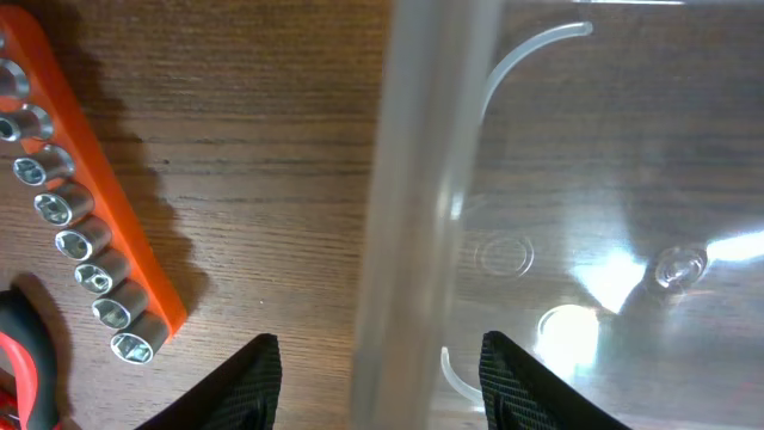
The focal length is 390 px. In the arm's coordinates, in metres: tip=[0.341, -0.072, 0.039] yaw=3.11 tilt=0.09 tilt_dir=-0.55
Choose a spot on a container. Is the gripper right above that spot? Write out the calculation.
Container: pixel (566, 221)
Where the gripper would land: (392, 254)
Gap right in the picture ≈ 0.059 m
Gap up in the picture ≈ 0.016 m
Picture right, in the arm's axes = (cos(yaw), sin(yaw)) = (cos(3.11), sin(3.11)) = (-1.000, 0.032)
Picture up, in the arm's axes = (-sin(yaw), cos(yaw)) = (-0.032, -1.000)
Move = gap right × picture right + gap up × picture up = 0.059 × (-1.000, 0.032) + 0.016 × (-0.032, -1.000) = (-0.060, -0.014) m
New position = tip + move = (0.341, -0.072) + (-0.060, -0.014) = (0.281, -0.086) m
Length of the move = √((-0.060)² + (-0.014)²) = 0.062 m
Lined up (within 0.02 m)? 0.062 ≥ 0.02, so no
